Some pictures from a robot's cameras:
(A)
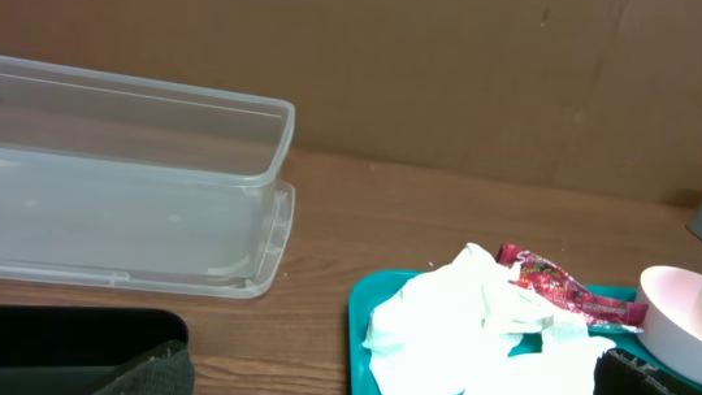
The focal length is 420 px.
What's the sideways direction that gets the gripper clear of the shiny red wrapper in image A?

left

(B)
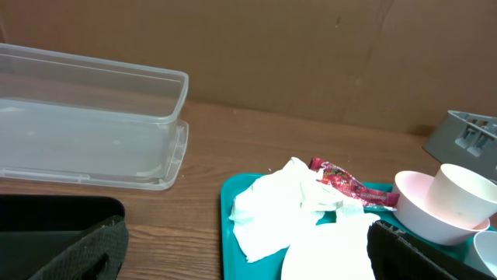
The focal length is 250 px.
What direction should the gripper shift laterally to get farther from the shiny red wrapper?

left

